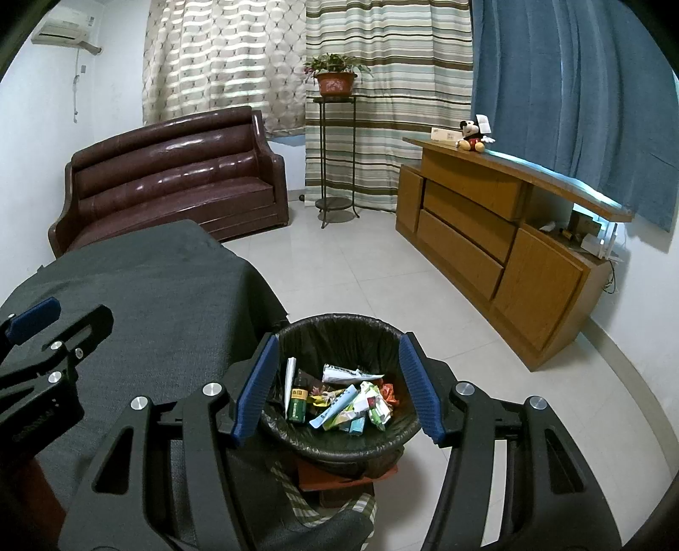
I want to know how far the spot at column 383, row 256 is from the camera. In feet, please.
5.2ft.

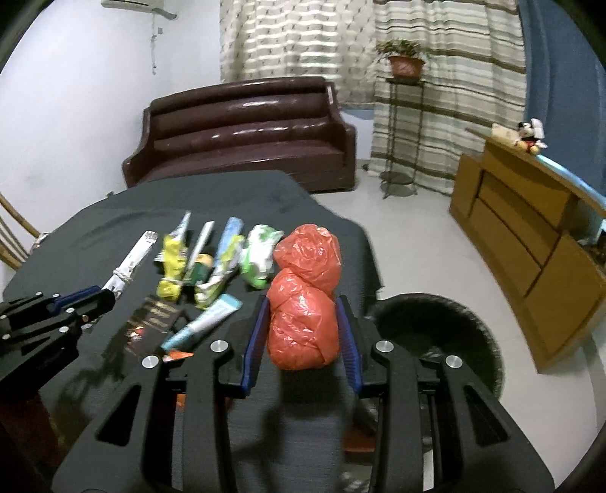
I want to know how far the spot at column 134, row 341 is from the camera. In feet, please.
0.5ft.

